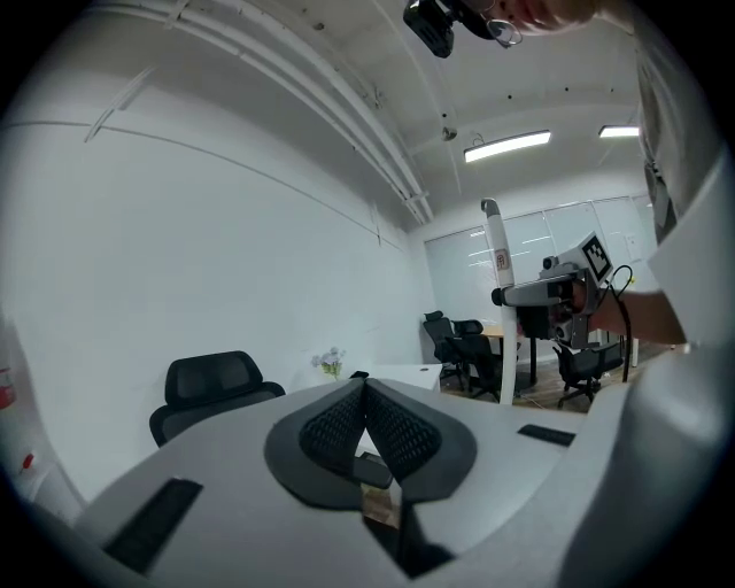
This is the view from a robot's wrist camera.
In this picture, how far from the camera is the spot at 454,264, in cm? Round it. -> 265 cm
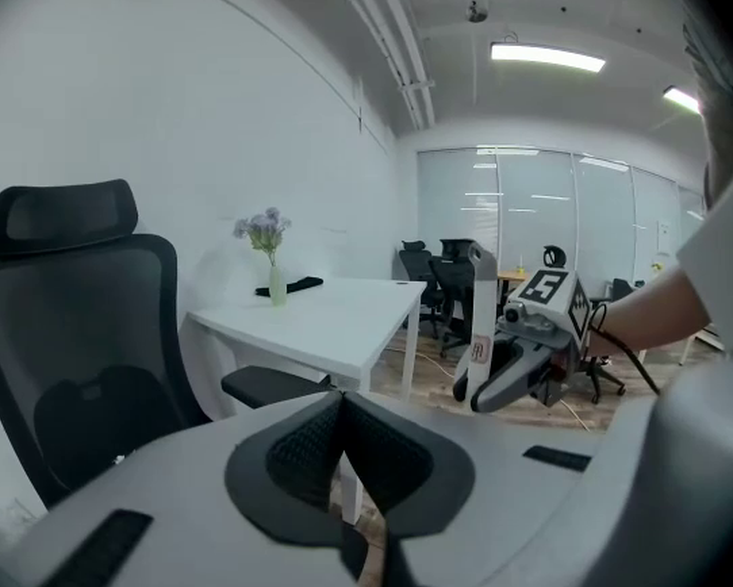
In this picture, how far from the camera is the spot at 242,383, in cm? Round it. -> 28 cm
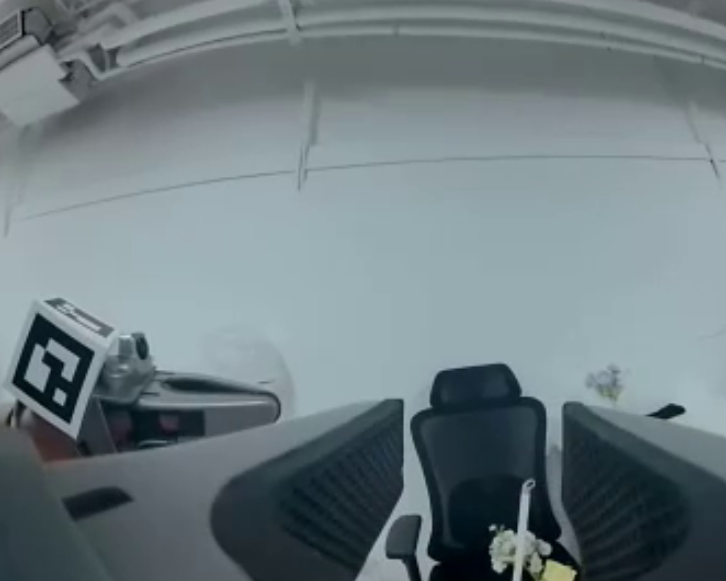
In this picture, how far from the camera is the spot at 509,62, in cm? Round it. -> 151 cm
